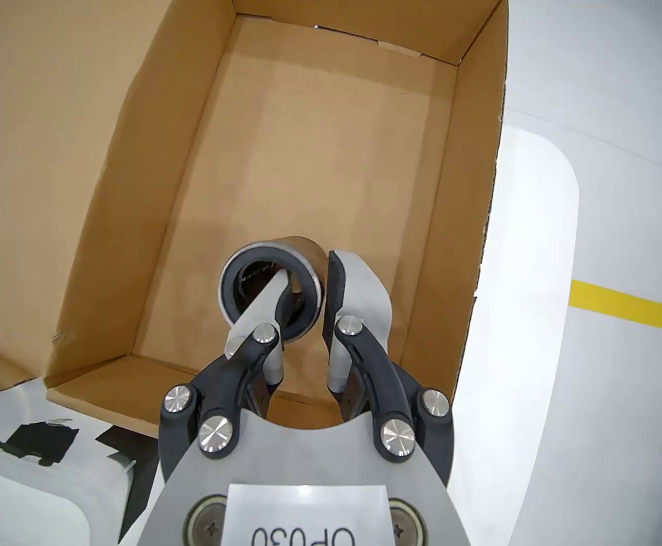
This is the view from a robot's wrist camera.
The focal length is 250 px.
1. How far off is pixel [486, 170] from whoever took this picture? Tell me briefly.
In this image, the depth of pixel [486, 170] is roughly 14.7 centimeters.
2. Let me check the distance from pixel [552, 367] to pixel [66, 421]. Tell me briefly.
As the crow flies, pixel [552, 367] to pixel [66, 421] is 36.6 centimeters.
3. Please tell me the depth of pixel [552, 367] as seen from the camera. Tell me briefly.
Measured from the camera, pixel [552, 367] is 19.6 centimeters away.
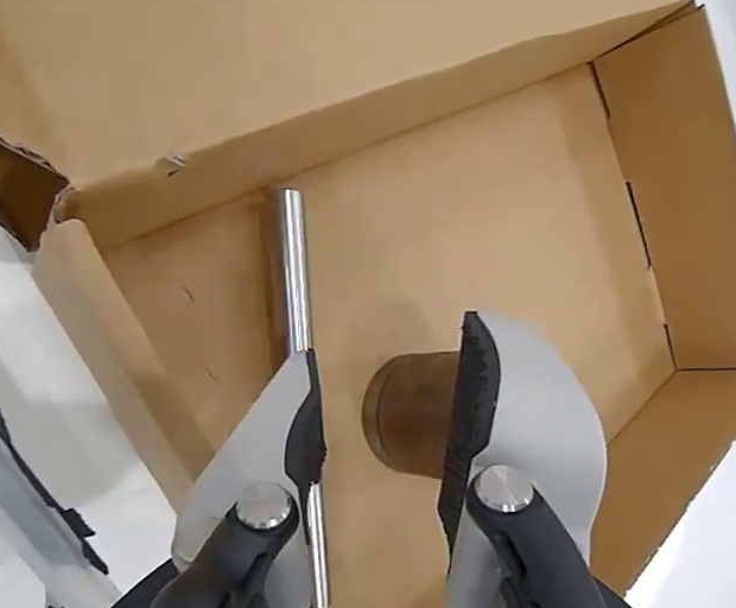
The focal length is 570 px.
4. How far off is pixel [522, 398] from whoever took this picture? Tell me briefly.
In this image, the depth of pixel [522, 398] is roughly 10.1 centimeters.
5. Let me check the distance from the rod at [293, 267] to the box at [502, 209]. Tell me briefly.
As the crow flies, the rod at [293, 267] to the box at [502, 209] is 12.5 centimeters.
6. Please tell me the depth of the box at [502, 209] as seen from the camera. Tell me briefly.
Measured from the camera, the box at [502, 209] is 28.6 centimeters away.
